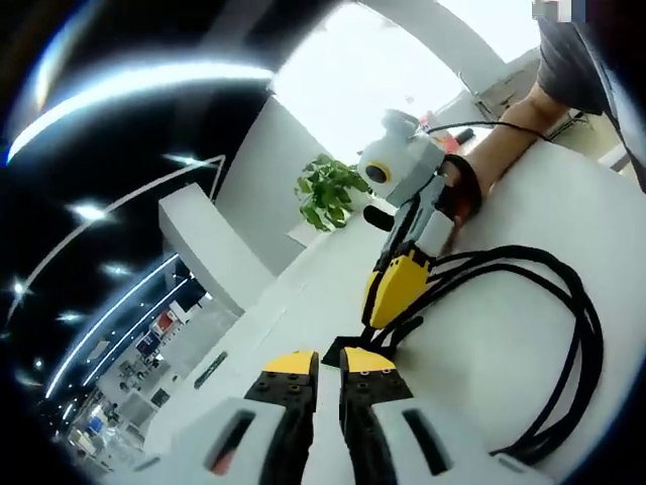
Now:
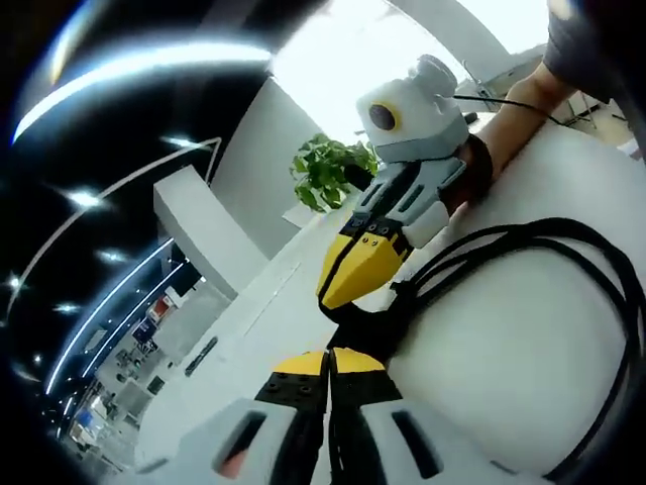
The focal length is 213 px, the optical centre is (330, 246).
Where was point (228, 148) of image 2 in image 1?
[232, 165]
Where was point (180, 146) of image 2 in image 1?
[184, 163]
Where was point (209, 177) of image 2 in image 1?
[213, 194]
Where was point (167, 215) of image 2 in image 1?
[172, 231]
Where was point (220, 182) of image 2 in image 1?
[225, 199]
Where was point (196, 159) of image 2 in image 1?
[200, 176]
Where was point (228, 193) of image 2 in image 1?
[233, 211]
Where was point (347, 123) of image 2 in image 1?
[349, 141]
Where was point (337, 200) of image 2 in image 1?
[341, 219]
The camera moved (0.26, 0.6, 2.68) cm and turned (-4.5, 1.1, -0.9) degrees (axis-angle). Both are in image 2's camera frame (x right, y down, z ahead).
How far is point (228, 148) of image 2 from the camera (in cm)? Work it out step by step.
Match in image 1: (232, 165)
Lens distortion: too large to triangulate
Depth ≈ 303.7 cm
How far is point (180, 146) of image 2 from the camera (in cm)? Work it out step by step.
Match in image 1: (184, 163)
Lens distortion: too large to triangulate
Depth ≈ 220.2 cm
